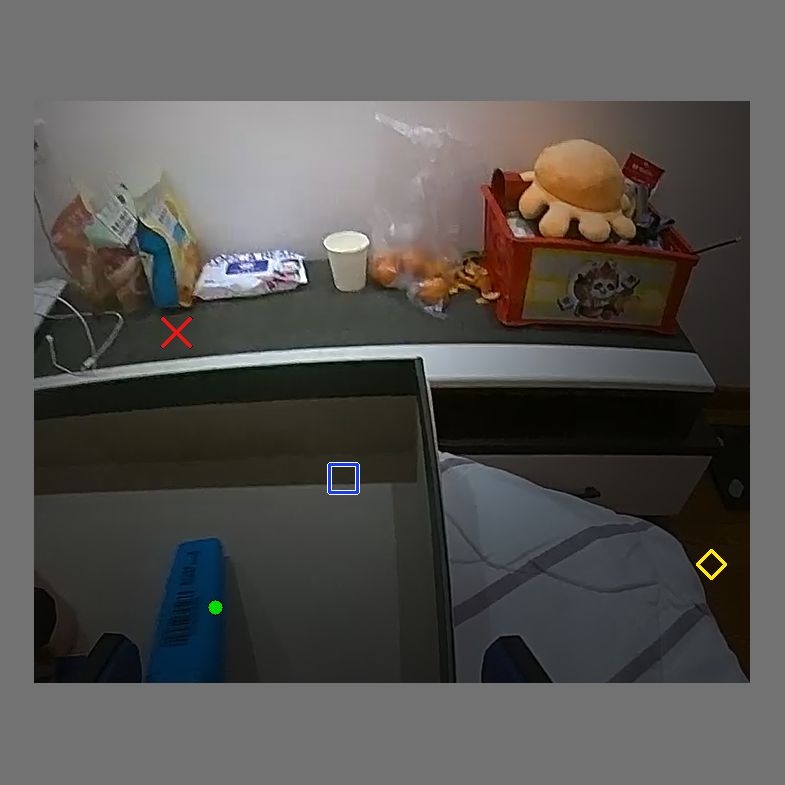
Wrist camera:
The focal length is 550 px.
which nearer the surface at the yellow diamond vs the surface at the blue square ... the surface at the blue square
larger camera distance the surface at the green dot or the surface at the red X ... the surface at the red X
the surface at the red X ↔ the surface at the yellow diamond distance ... 114 cm
